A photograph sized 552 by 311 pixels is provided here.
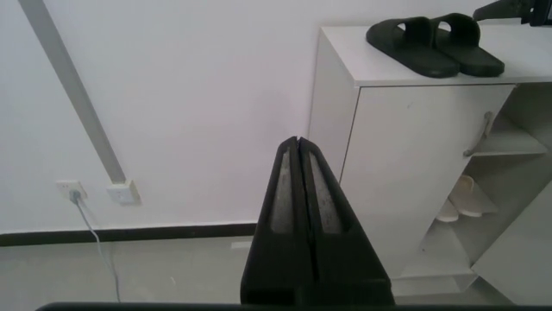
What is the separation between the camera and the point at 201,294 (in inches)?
35.60

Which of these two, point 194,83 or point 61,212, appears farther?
point 61,212

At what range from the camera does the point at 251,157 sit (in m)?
0.816

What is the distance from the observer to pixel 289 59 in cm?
64.9

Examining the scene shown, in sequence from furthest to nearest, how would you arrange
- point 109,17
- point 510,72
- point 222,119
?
point 222,119 → point 109,17 → point 510,72

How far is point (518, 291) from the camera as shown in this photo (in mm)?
712

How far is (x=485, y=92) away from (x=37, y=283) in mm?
1298

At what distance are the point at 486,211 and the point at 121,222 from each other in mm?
1115

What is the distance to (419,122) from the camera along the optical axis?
44.6 cm

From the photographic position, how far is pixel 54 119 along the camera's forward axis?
0.689 m

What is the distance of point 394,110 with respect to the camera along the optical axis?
424 mm

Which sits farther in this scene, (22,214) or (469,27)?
(22,214)

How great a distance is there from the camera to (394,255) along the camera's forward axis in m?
0.742

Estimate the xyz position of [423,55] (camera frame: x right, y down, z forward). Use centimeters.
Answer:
(23.4, -16.0, 43.2)

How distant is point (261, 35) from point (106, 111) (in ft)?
1.393

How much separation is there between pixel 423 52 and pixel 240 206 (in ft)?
2.292

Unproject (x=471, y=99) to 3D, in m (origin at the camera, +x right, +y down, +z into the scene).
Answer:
(0.310, -0.091, 0.430)
